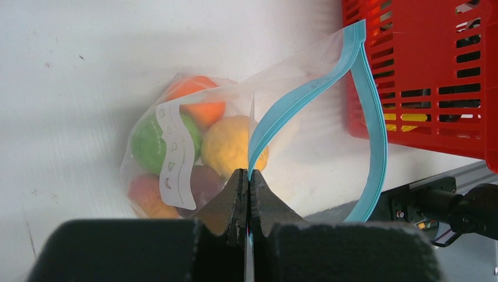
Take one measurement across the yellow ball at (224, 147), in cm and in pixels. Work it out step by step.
Actual span: about 6.6 cm
Endpoints: (224, 177), (225, 117)
Span in pixels = sqrt((225 - 224)^2 + (177 - 117)^2) = 60 px
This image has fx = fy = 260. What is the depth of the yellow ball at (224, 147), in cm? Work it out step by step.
Distance = focal length * actual span / span in pixels = 260 * 6.6 / 60 = 28.6 cm
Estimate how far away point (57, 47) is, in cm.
29.8
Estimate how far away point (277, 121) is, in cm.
13.7
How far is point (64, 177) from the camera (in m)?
0.306
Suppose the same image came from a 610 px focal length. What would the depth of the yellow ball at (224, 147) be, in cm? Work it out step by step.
Distance = focal length * actual span / span in pixels = 610 * 6.6 / 60 = 67.1 cm
